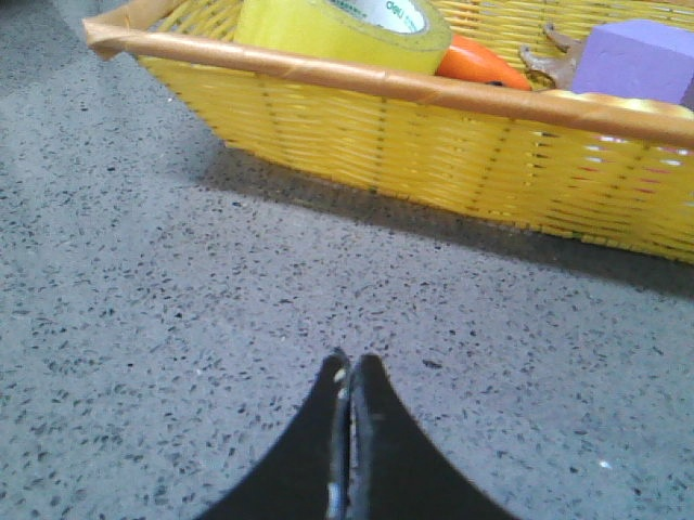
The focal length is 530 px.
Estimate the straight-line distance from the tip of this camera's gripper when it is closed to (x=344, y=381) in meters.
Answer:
0.020

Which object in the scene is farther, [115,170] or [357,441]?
[115,170]

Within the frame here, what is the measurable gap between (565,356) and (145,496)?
5.54 inches

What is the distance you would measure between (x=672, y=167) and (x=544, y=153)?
0.041 metres

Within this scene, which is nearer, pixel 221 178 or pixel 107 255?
pixel 107 255

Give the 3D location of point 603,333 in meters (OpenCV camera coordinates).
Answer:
(0.095, 0.032, 0.201)

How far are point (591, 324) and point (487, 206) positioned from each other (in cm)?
6.5

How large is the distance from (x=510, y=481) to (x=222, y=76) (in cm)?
17.2

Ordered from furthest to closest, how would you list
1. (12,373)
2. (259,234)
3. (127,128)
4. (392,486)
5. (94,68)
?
(94,68) > (127,128) > (259,234) > (12,373) > (392,486)

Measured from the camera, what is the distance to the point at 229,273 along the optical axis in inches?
7.86

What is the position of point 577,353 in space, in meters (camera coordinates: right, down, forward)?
(0.081, 0.038, 0.191)

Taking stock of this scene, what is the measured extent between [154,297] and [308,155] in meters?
0.094

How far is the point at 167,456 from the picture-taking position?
0.466 ft

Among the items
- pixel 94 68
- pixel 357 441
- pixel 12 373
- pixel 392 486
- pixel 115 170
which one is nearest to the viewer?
pixel 392 486

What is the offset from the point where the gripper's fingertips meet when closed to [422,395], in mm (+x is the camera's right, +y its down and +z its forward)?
(22, 15, 50)

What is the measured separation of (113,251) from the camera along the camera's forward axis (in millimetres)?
200

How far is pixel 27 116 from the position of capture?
26.6 cm

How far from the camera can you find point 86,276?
0.188 m

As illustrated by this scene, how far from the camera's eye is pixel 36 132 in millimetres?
255

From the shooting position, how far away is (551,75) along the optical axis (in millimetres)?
353

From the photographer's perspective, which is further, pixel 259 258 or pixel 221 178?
pixel 221 178

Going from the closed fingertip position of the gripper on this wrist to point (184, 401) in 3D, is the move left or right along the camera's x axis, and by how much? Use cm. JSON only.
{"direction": "left", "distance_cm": 4.9}

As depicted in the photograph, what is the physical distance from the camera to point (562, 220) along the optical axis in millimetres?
230

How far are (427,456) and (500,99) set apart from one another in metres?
0.135

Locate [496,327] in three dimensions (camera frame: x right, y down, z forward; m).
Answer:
(0.053, 0.029, 0.195)

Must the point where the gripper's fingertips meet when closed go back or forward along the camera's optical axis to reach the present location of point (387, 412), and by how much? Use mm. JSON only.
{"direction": "back", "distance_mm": 29}

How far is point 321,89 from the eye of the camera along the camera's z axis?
0.647 feet
